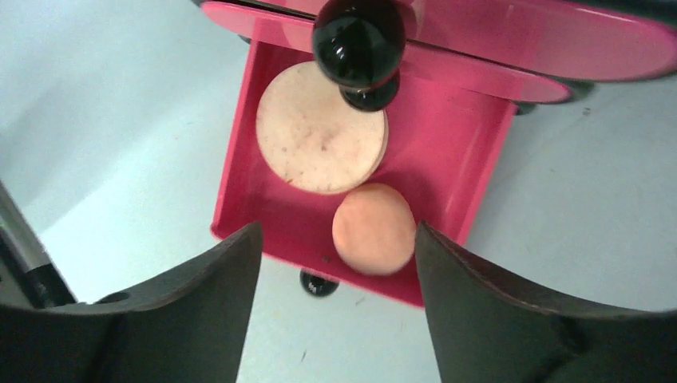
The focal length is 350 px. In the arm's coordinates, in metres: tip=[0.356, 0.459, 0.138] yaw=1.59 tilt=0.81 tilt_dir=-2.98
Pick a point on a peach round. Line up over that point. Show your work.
Peach round: pixel (374, 228)
Going straight down, the gripper lands at: (356, 205)
Error right in the image: about 0.012 m
Error up in the image: about -0.015 m
Image right, in the arm's axes = (cos(yaw), sin(yaw)) = (cos(1.59), sin(1.59)) = (-0.019, 1.000)
Image up, in the arm's axes = (-sin(yaw), cos(yaw)) = (-1.000, -0.019)
Move = error right * image right + error up * image up = 0.012 * (-0.019, 1.000) + (-0.015) * (-1.000, -0.019) = (0.015, 0.012) m
Goal = tip + move = (0.356, 0.459) + (0.015, 0.012) = (0.371, 0.471) m
Distance to move = sqrt(0.015^2 + 0.012^2) = 0.019 m
Lined up already (within 0.02 m)? 0.019 < 0.02, so yes
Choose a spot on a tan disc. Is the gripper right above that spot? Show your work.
Tan disc: pixel (318, 128)
Going straight down, the gripper lands at: (356, 205)
Error right in the image: about -0.026 m
Error up in the image: about 0.052 m
Image right, in the arm's axes = (cos(yaw), sin(yaw)) = (cos(1.59), sin(1.59)) = (-0.019, 1.000)
Image up, in the arm's axes = (-sin(yaw), cos(yaw)) = (-1.000, -0.019)
Move = error right * image right + error up * image up = -0.026 * (-0.019, 1.000) + 0.052 * (-1.000, -0.019) = (-0.052, -0.027) m
Goal = tip + move = (0.356, 0.459) + (-0.052, -0.027) = (0.304, 0.432) m
Distance to move = sqrt((-0.052)^2 + (-0.027)^2) = 0.059 m
Lined up (within 0.02 m)? 0.059 >= 0.02, so no
